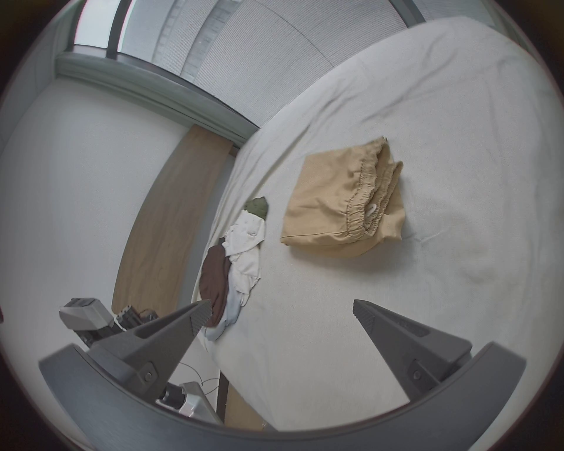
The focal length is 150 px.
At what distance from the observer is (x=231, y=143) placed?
123.0 centimetres

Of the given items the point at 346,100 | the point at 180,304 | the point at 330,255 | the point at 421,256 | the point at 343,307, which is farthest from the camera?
the point at 180,304

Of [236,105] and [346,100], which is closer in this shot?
[346,100]

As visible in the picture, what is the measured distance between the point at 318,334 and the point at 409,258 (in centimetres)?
19.4

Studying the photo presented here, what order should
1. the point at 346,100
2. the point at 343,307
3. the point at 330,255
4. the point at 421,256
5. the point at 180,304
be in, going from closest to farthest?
the point at 421,256 < the point at 343,307 < the point at 330,255 < the point at 346,100 < the point at 180,304

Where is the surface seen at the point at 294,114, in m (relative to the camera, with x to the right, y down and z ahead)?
(0.065, -0.558, 0.663)

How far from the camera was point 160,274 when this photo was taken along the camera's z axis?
73.6 centimetres

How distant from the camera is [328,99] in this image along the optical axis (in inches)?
18.64

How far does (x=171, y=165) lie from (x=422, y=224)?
4.245ft

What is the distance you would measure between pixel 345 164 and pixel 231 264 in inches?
17.85

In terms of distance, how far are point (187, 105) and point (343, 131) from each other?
1.186 meters

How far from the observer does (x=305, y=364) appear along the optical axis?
0.220m

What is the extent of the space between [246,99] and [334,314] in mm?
1364

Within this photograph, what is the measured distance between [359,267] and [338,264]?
0.128ft

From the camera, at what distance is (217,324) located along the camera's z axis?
0.429 m

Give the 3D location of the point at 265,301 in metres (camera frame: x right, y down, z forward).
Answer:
(-0.042, 0.193, 0.365)

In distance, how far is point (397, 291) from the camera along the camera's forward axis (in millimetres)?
169

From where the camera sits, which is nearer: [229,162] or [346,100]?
[346,100]

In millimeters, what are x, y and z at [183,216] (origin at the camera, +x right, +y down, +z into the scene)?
(-645, -62, 897)

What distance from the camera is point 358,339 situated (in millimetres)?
180

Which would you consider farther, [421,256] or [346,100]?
[346,100]

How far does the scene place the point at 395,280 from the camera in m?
0.176

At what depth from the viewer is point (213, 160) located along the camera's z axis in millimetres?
1103
